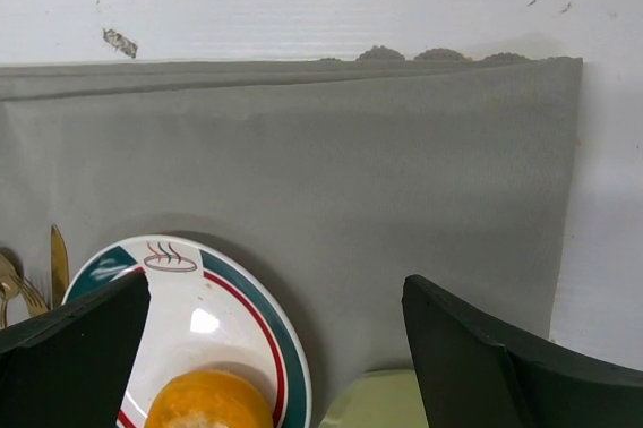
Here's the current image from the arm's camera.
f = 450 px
Question: What is the distance that the fingertips are from the plate at (214, 317) (centimetres)? Round it.
Answer: 17 centimeters

Question: how far from the orange bread at (208, 425) are the gripper tips right now
I need it in centimetres. Round it.
Answer: 17 centimeters

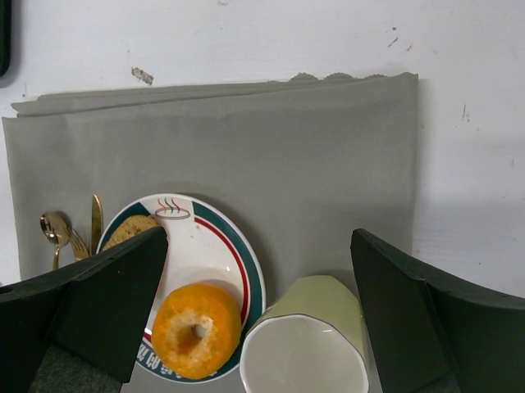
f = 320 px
Question: What is the distance that the fingertips are from the plate at (208, 250) (centimetres)? Round it.
Answer: 20 centimeters

Question: how far from the cup at (303, 348) are the gripper tips right now
I need it in centimetres. Round it.
Answer: 12 centimeters

